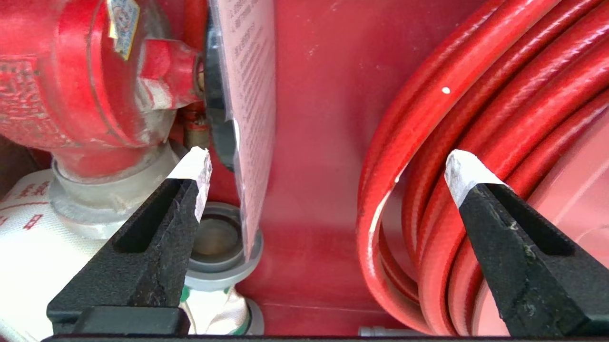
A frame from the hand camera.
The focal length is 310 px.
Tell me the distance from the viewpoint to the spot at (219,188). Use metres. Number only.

0.351

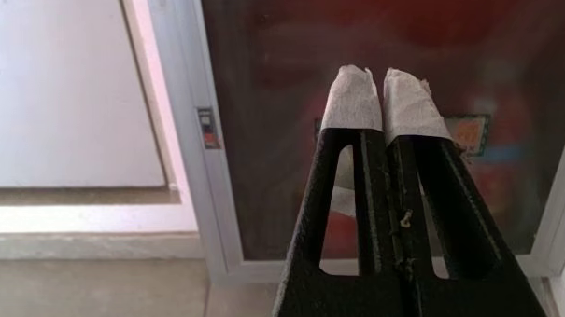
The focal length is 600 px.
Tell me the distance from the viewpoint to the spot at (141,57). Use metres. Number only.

1.155

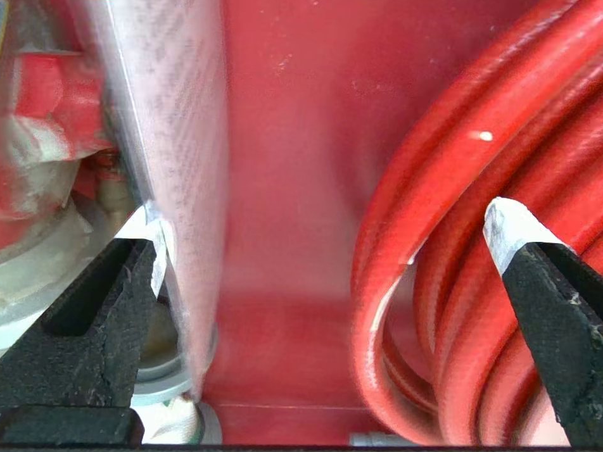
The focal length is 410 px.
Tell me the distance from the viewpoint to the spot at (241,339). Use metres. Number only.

0.417

